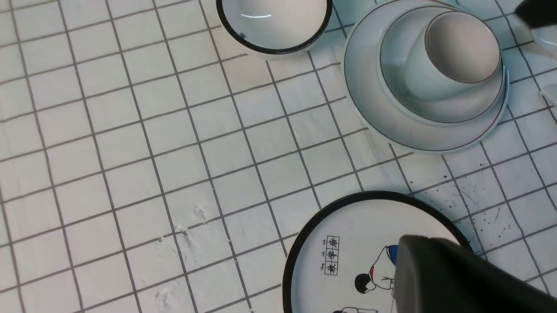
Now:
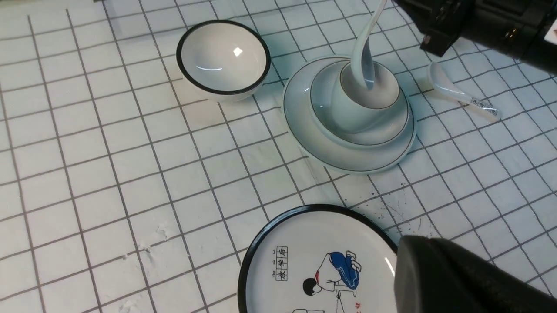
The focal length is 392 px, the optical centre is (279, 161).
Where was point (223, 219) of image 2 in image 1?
[268, 200]
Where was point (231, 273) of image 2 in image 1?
[275, 262]
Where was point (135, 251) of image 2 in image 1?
[172, 233]
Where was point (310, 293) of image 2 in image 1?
[363, 290]
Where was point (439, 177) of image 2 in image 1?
[528, 157]
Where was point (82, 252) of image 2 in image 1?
[116, 232]
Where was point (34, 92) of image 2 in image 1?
[55, 42]
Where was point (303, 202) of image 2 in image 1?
[360, 185]
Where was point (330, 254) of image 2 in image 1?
[388, 248]
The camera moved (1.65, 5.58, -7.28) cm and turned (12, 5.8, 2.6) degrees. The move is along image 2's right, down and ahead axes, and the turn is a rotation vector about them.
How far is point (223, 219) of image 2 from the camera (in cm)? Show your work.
In image 1: (268, 200)
Lens distortion: small
Without the rotation = (268, 200) rotated by (-12, -5.8, -2.6) degrees = (230, 288)
Shift in y = 288 - 219 = 69 px
Pixels from centre = 288 - 161 = 127 px
Depth = (focal length * move down - pixels from centre * move ahead) / shift = (392 * 5.58 - 127 * (-7.28)) / 69 = (2187.36 - (-924.56)) / 69 = 3111.92 / 69 = 45.1 cm
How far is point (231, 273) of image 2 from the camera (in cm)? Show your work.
In image 1: (275, 262)
Lens distortion: small
Without the rotation = (275, 262) rotated by (-12, -5.8, -2.6) degrees = (240, 358)
Shift in y = 358 - 273 = 85 px
Pixels from centre = 358 - 161 = 197 px
Depth = (focal length * move down - pixels from centre * move ahead) / shift = (392 * 5.58 - 197 * (-7.28)) / 85 = (2187.36 - (-1434.16)) / 85 = 3621.52 / 85 = 42.6 cm
